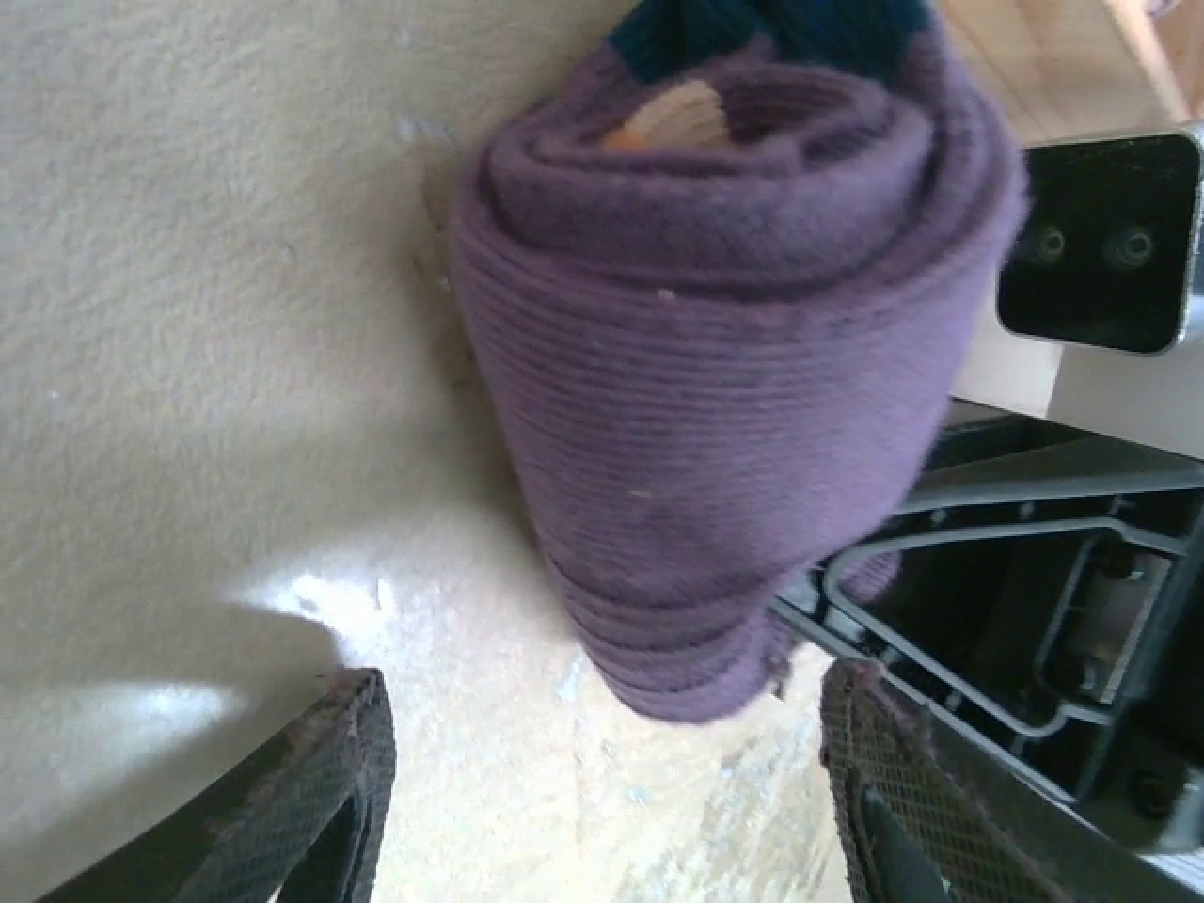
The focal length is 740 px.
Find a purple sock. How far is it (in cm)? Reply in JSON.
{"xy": [734, 377], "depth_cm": 7.4}
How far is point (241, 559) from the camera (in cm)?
8.4
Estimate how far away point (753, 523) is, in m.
0.09
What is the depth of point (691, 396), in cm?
7.5
